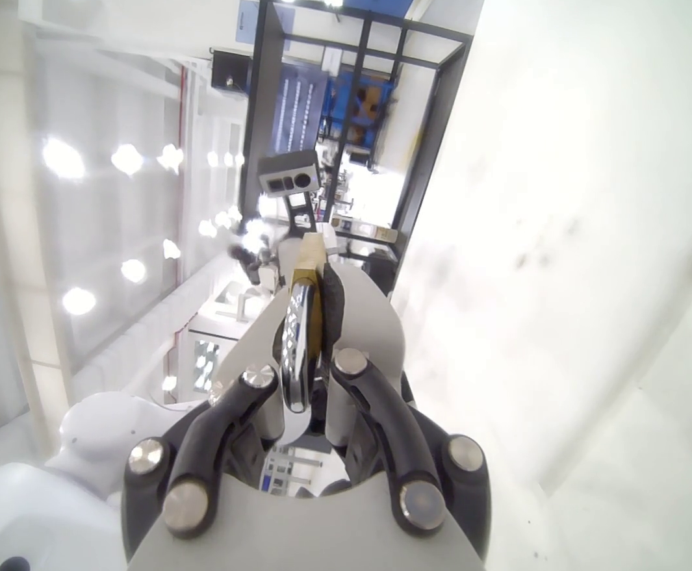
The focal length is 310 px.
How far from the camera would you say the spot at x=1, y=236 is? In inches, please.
100.5 inches.
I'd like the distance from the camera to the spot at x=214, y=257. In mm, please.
5771 millimetres.
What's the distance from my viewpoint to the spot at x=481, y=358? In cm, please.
27.6 centimetres.
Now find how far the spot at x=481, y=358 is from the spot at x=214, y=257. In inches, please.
240.7 inches.
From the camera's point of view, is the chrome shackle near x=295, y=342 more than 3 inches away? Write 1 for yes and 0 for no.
1
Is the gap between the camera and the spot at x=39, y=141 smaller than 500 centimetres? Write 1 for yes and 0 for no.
1
